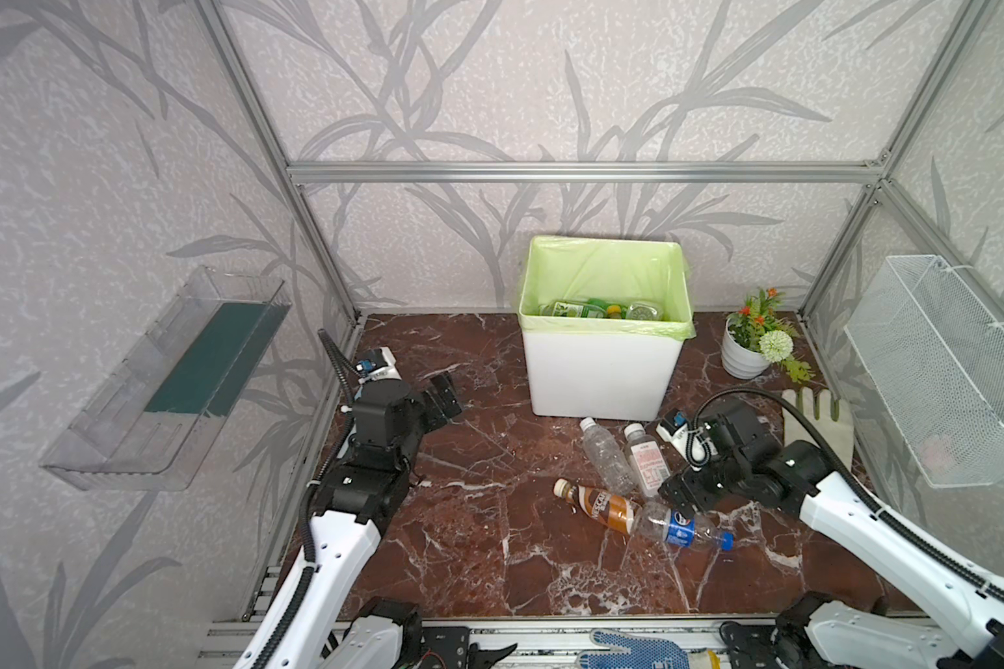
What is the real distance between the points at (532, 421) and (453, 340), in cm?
31.4
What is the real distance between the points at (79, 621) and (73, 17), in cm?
71.6
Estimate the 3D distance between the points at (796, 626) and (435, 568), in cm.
57.2
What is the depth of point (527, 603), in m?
0.802
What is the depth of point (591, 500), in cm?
86.7
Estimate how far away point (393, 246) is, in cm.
113.4
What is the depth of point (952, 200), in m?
0.834
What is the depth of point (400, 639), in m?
0.644
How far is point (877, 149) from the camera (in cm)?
96.3
